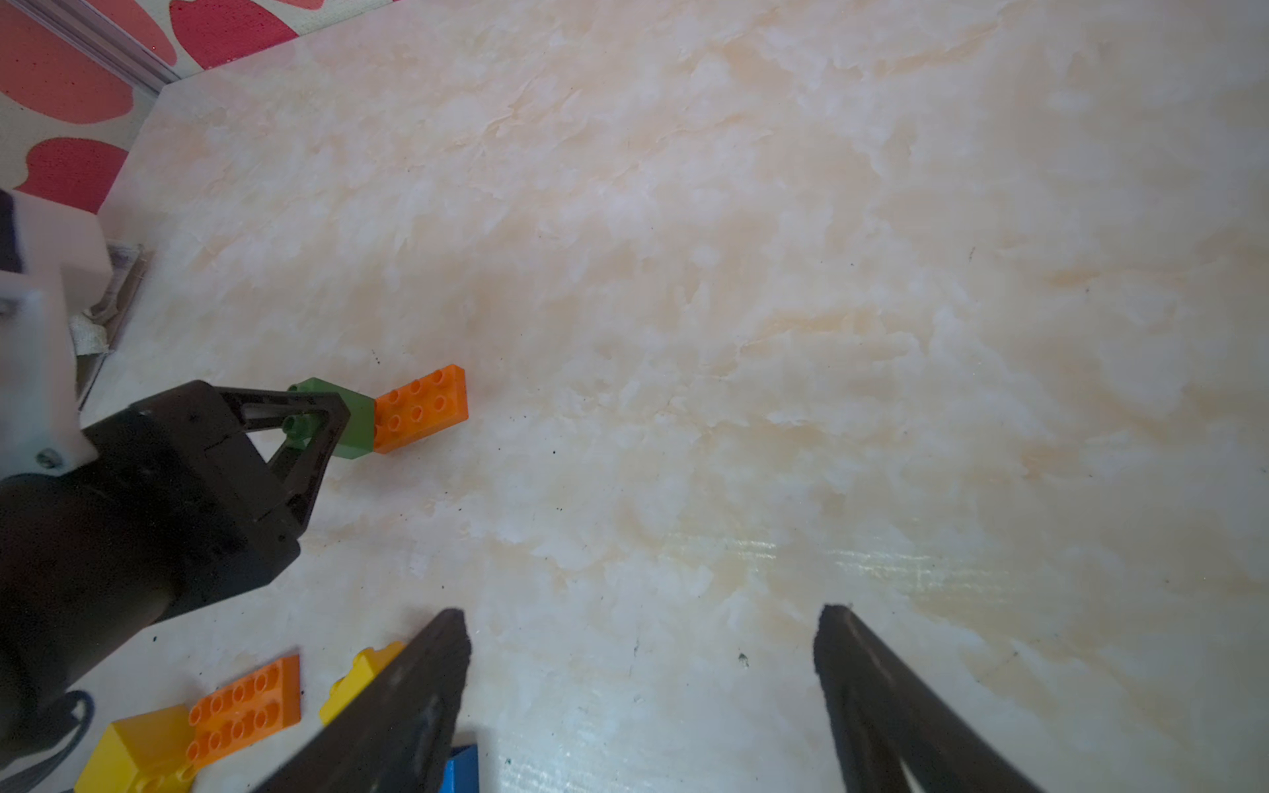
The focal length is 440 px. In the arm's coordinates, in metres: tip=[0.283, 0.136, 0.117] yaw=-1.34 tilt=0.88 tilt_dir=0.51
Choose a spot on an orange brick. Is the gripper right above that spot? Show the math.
Orange brick: pixel (425, 406)
Where the gripper would land: (719, 603)
Gap right in the image ≈ -0.164 m
Gap up in the image ≈ 0.094 m
Image right, in the arm's axes = (cos(yaw), sin(yaw)) = (cos(-1.34), sin(-1.34)) = (0.229, -0.973)
Image up, in the arm's axes = (-sin(yaw), cos(yaw)) = (0.973, 0.229)
Move = gap right · image right + gap up · image up = -0.164 · (0.229, -0.973) + 0.094 · (0.973, 0.229) = (0.054, 0.181) m
Goal = tip + move = (0.283, 0.136) + (0.054, 0.181) = (0.337, 0.317) m
Length of the move = √(0.054² + 0.181²) = 0.189 m
Lined up (within 0.02 m)? 0.189 ≥ 0.02, so no
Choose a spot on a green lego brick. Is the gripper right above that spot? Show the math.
Green lego brick: pixel (301, 425)
Where the gripper would land: (719, 603)
Gap right in the image ≈ -0.171 m
Gap up in the image ≈ 0.067 m
Image right, in the arm's axes = (cos(yaw), sin(yaw)) = (cos(-1.34), sin(-1.34)) = (0.229, -0.973)
Image up, in the arm's axes = (-sin(yaw), cos(yaw)) = (0.973, 0.229)
Move = gap right · image right + gap up · image up = -0.171 · (0.229, -0.973) + 0.067 · (0.973, 0.229) = (0.026, 0.182) m
Goal = tip + move = (0.283, 0.136) + (0.026, 0.182) = (0.309, 0.318) m
Length of the move = √(0.026² + 0.182²) = 0.184 m
Lined up (within 0.02 m)? 0.184 ≥ 0.02, so no
